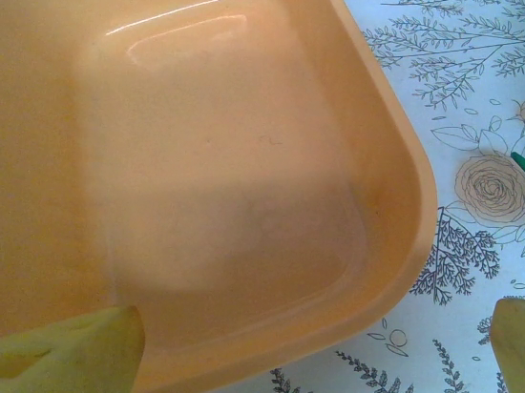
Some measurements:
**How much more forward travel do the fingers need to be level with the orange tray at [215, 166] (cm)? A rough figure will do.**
12 cm

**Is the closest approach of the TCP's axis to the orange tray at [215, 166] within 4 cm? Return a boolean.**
false

